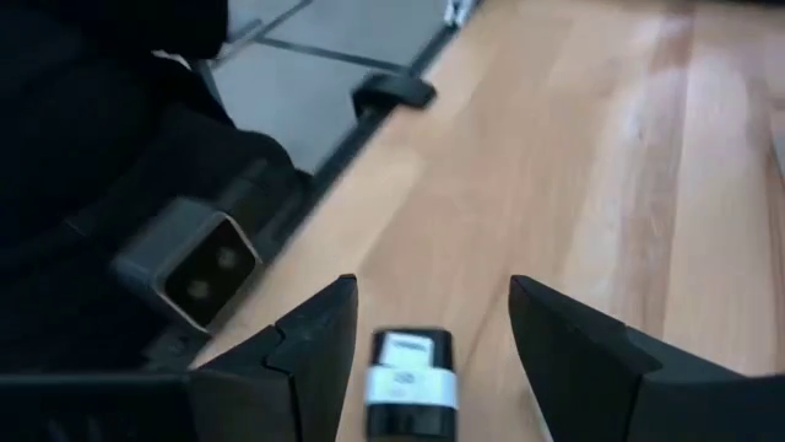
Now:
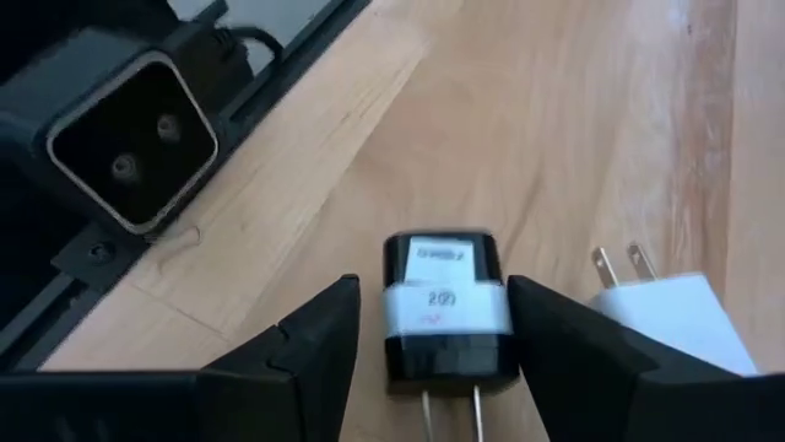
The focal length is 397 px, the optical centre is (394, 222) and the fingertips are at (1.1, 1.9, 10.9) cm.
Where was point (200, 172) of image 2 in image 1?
[245, 284]
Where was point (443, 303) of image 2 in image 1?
[406, 381]
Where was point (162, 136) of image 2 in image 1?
[222, 264]
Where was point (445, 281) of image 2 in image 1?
[410, 366]
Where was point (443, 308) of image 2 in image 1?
[406, 386]
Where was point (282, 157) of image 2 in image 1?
[306, 266]
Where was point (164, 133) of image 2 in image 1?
[224, 261]
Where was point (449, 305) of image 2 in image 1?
[410, 383]
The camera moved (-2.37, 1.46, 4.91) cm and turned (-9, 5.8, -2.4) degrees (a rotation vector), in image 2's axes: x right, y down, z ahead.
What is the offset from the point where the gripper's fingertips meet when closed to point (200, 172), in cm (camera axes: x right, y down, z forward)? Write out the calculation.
Same point in image 1: (245, 284)
Lens distortion: small
With the camera's turn undone = (245, 284) rotated by (9, -5.8, 2.4) degrees = (198, 215)
Shift in y = 215 − 172 = 43 px
Pixels from centre = 215 − 222 = -7 px
Depth = (focal length × move down − pixels from centre × move ahead) / shift = (397 × 1.46 − (-7) × 4.91) / 43 = (579.62 − (-34.37)) / 43 = 613.99 / 43 = 14.3 cm
Right of the camera = (x − centre x) × depth / focal length = (200 − 394) × 14.3 / 397 = -7.0 cm
Down from the camera = (y − centre y) × depth / focal length = (172 − 222) × 14.3 / 397 = -1.8 cm
Offset = (right, down, depth) − fingertips = (-7.0, -1.8, 14.3) − (1.1, 1.9, 10.9) = (-8.1, -3.7, 3.4) cm
Between the fingers? no
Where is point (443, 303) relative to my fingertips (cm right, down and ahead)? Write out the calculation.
Same point in image 1: (406, 381)
Lens distortion: small
With the camera's turn undone = (406, 381) rotated by (9, -5.8, 2.4) degrees = (361, 312)
Shift in x = 361 − 443 = -82 px
Pixels from centre = 361 − 394 = -33 px
Depth = (focal length × move right − pixels from centre × move ahead) / shift = (397 × (-2.37) − (-33) × 4.91) / (-82) = (-940.89 − (-162.03)) / (-82) = -778.86 / (-82) = 9.5 cm
Right of the camera = (x − centre x) × depth / focal length = (443 − 394) × 9.5 / 397 = 1.2 cm
Down from the camera = (y − centre y) × depth / focal length = (303 − 222) × 9.5 / 397 = 1.9 cm
Offset = (right, down, depth) − fingertips = (1.2, 1.9, 9.5) − (1.1, 1.9, 10.9) = (0.1, 0.0, -1.4) cm
Between the fingers? yes
